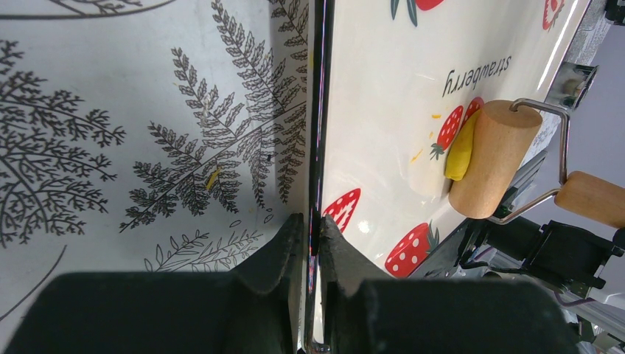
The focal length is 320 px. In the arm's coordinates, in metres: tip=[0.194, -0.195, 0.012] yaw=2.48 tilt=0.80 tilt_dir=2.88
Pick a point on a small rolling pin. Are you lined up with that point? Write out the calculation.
Small rolling pin: pixel (589, 195)
Spot straight below the gripper: (303, 216)
Offset right in the picture ≈ 0.198 m
Offset up in the picture ≈ -0.038 m, after correcting for the viewing angle (in raw pixels, the point is above the landing spot)
Picture right, in the arm's axes = (cos(yaw), sin(yaw)) = (cos(2.48), sin(2.48)) = (-0.789, 0.614)
Picture up, in the arm's axes = (-sin(yaw), cos(yaw)) = (-0.614, -0.789)
Move = offset right · picture right + offset up · picture up = 0.198 · (-0.789, 0.614) + (-0.038) · (-0.614, -0.789) = (-0.133, 0.152) m
New position = tip + move = (0.194, -0.195) + (-0.133, 0.152) = (0.061, -0.043) m
Length of the move = √((-0.133)² + 0.152²) = 0.202 m
Lined up (within 0.02 m)? 0.202 ≥ 0.02, so no
